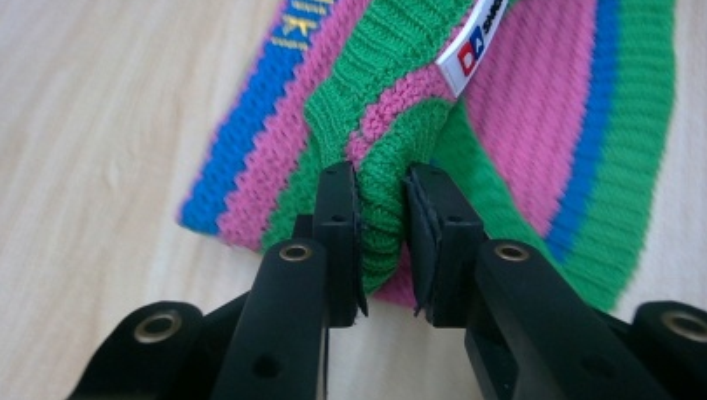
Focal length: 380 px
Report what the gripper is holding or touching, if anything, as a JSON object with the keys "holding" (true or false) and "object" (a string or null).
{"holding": true, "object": "striped knitted fabric item"}

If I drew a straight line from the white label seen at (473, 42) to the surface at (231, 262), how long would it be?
About 11.1 centimetres.

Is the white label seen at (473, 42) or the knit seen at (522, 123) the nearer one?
Should be the white label.

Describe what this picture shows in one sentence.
A black two-fingered gripper pinches a green, pink and blue striped knitted item lying on a pale wood-grain surface.

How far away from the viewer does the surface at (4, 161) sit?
It's roughly 20.0 centimetres from the lens.

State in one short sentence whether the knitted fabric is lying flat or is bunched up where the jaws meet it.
It is bunched up between the jaws.

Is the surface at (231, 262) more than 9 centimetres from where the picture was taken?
Yes

